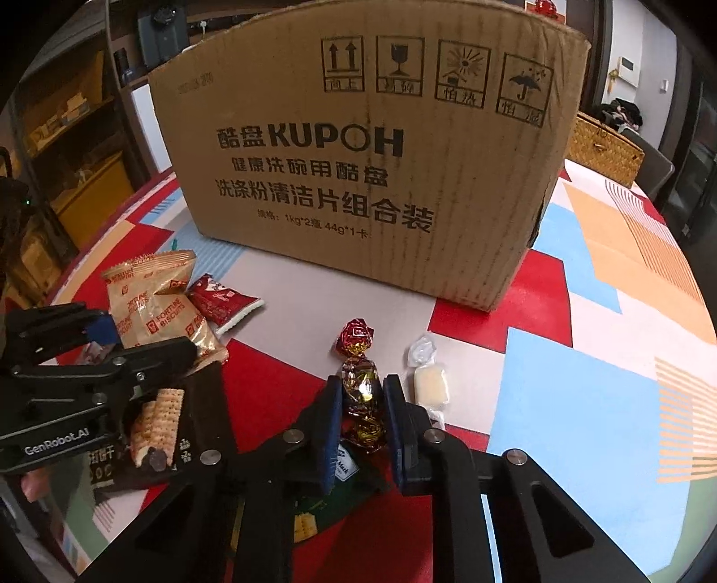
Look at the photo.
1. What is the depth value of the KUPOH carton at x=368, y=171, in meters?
0.106
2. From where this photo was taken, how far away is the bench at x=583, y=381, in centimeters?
12.2
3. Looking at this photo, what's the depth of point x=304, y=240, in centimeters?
15.9
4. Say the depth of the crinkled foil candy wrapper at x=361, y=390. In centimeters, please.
10.7
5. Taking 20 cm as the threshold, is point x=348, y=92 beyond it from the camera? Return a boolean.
false
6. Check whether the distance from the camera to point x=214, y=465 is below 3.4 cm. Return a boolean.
false
